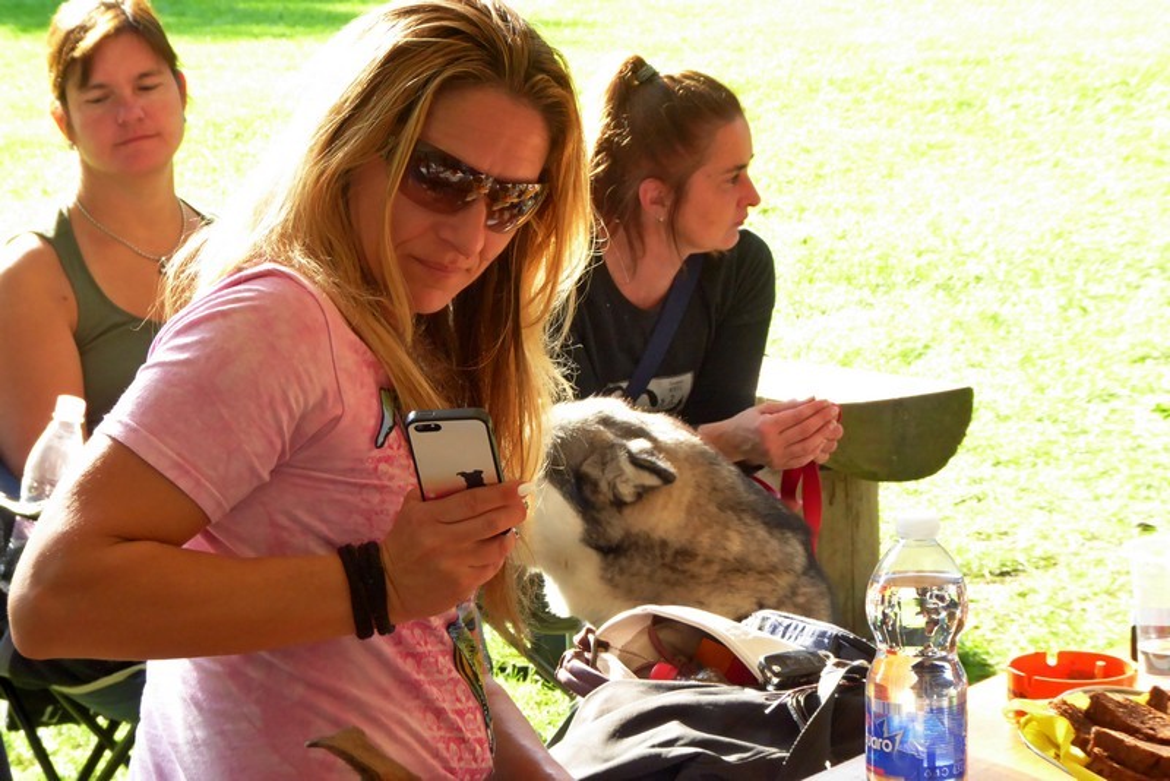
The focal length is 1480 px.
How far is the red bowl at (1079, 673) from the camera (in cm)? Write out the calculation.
Endpoints: (1006, 676), (1136, 672)
Real span ≈ 19.7 cm
Span in pixels = √((1136 - 1006)² + (676 - 672)²) = 130 px
Depth = focal length · real span / span in pixels = 1480 · 19.7 / 130 = 224.3 cm
